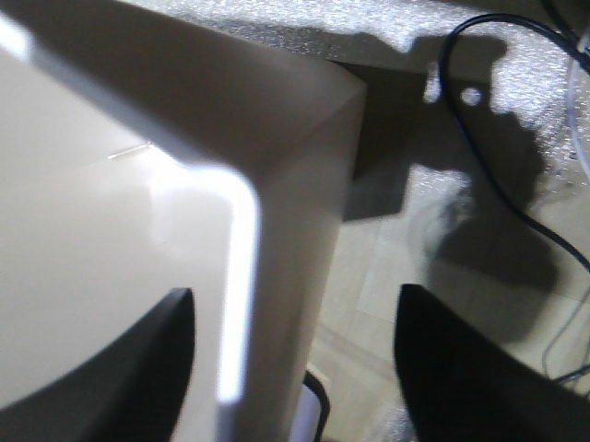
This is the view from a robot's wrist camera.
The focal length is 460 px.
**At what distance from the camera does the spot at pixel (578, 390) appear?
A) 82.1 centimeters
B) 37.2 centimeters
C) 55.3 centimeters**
C)

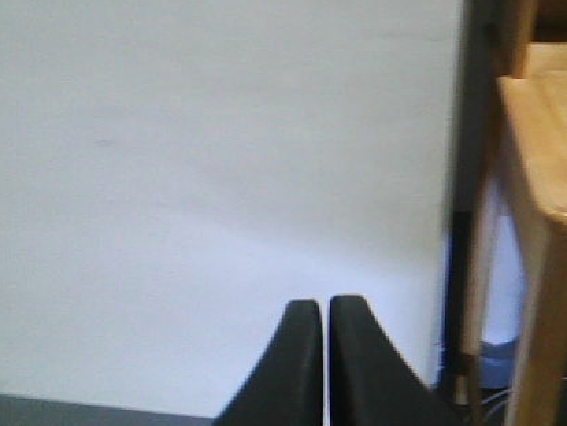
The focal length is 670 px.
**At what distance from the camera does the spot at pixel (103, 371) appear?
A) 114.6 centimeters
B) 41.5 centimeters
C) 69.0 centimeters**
A)

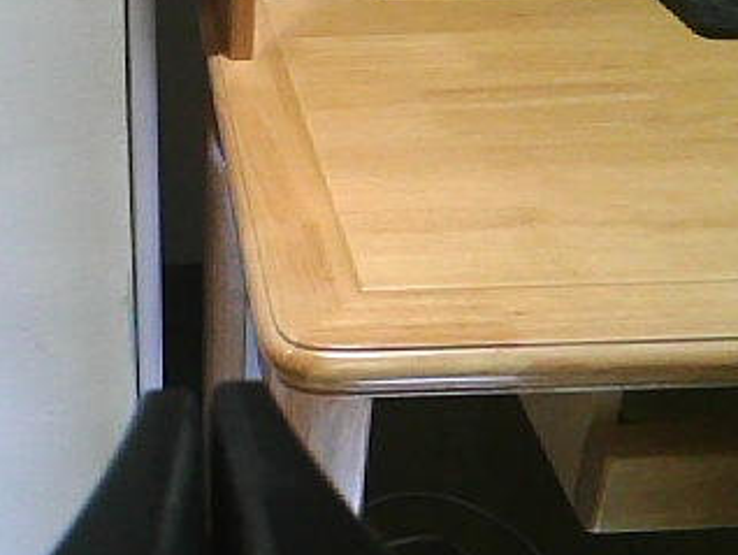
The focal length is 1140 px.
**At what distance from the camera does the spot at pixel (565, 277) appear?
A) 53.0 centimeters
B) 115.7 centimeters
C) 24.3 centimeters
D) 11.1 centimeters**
A)

